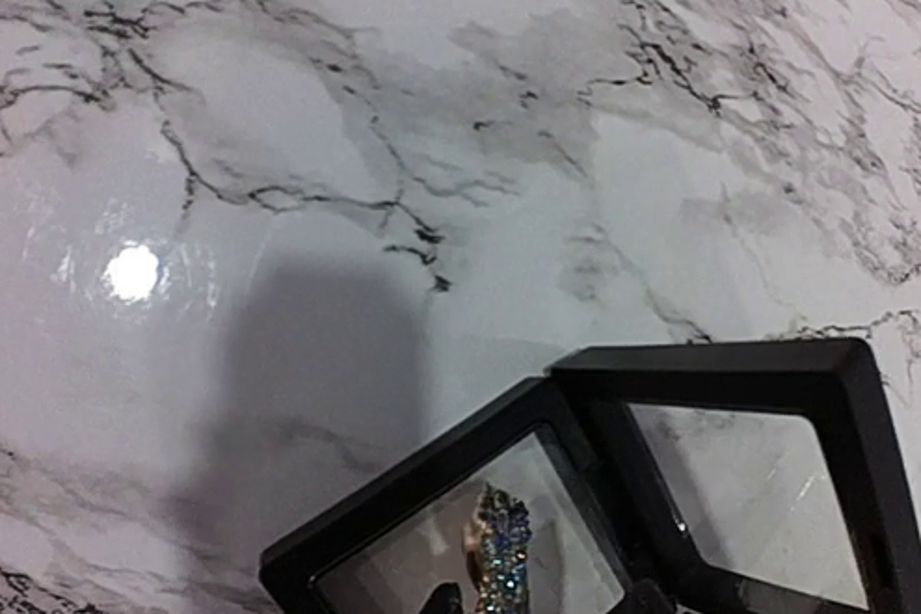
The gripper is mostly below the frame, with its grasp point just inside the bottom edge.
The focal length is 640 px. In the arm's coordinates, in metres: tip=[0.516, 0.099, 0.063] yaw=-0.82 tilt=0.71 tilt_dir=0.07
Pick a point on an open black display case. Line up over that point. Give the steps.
Open black display case: at (720, 369)
Spot straight below the gripper: (467, 556)
Gap right in the image ≈ 0.018 m
Gap up in the image ≈ 0.039 m
Image right, in the arm's axes = (cos(yaw), sin(yaw)) = (cos(-0.82), sin(-0.82)) = (0.682, -0.731)
Image up, in the arm's axes = (-sin(yaw), cos(yaw)) = (0.731, 0.682)
Move = gap right × image right + gap up × image up = 0.018 × (0.682, -0.731) + 0.039 × (0.731, 0.682) = (0.041, 0.013) m
New position = tip + move = (0.516, 0.099) + (0.041, 0.013) = (0.557, 0.112) m
Distance to move = √(0.041² + 0.013²) = 0.043 m
Lined up before the move (within 0.02 m)? 0.043 ≥ 0.02, so no
